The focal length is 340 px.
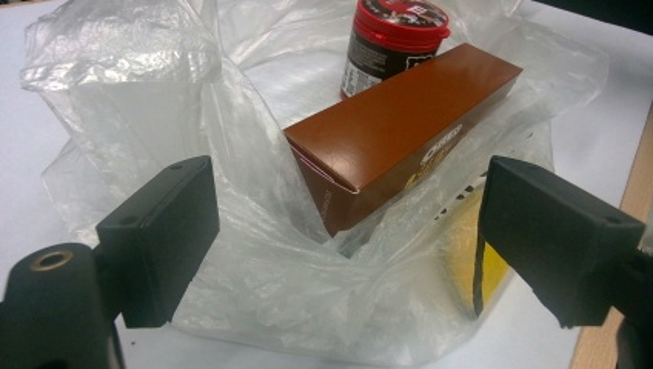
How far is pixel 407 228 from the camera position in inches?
5.77

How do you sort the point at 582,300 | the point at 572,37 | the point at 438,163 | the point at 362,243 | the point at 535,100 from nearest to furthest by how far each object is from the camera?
1. the point at 582,300
2. the point at 362,243
3. the point at 438,163
4. the point at 535,100
5. the point at 572,37

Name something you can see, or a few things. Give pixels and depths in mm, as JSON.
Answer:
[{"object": "box", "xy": [399, 129], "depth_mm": 166}]

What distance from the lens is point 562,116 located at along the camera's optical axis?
0.310m

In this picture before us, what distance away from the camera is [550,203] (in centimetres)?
7.6

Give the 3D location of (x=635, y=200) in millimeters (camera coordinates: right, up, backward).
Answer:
(221, -12, -238)

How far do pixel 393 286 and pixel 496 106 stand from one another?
0.489 ft

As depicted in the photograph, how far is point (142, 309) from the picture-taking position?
0.226ft

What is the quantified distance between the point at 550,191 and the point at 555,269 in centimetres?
1.8

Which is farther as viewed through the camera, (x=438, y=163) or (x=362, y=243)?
(x=438, y=163)

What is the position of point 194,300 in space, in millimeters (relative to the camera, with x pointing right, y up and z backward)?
(-57, -50, -144)

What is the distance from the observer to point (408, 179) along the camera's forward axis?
0.170m

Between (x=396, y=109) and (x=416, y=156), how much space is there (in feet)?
0.101

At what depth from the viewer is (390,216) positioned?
0.490ft

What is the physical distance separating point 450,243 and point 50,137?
24.3 cm

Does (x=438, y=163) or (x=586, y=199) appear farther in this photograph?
(x=438, y=163)

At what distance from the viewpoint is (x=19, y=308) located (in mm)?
53

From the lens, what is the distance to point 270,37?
1.021 feet
